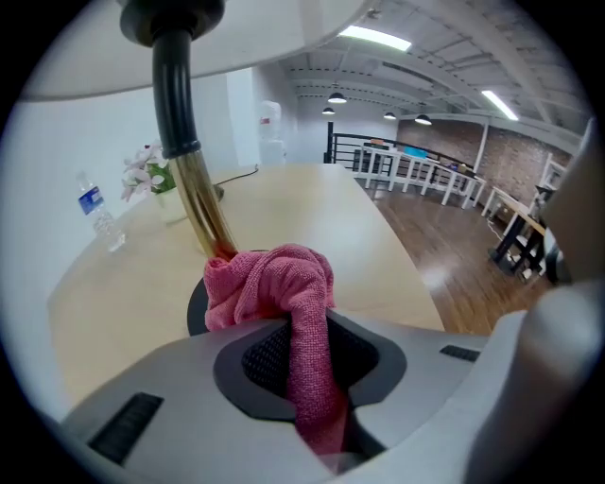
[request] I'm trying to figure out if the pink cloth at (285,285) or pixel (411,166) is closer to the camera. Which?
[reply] the pink cloth at (285,285)
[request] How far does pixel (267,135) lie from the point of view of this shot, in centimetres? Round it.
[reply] ~150 cm
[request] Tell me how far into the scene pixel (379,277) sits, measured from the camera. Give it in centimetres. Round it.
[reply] ~17 cm
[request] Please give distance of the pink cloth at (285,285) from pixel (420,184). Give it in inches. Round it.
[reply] ~169 in
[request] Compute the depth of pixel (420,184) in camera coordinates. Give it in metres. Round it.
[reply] ~2.87 m
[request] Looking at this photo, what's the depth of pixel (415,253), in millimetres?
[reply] ~1250 mm
